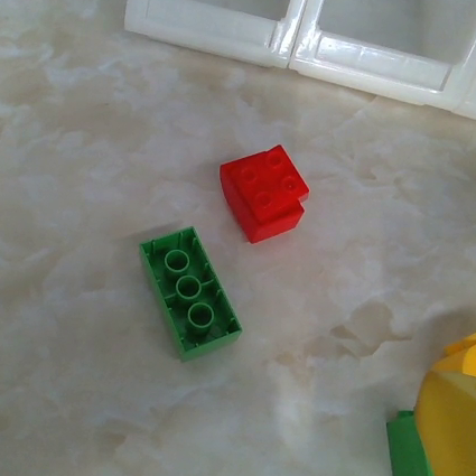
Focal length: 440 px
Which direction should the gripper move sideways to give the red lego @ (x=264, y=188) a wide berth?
Left.
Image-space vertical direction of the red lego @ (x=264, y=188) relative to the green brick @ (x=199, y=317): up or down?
Up.
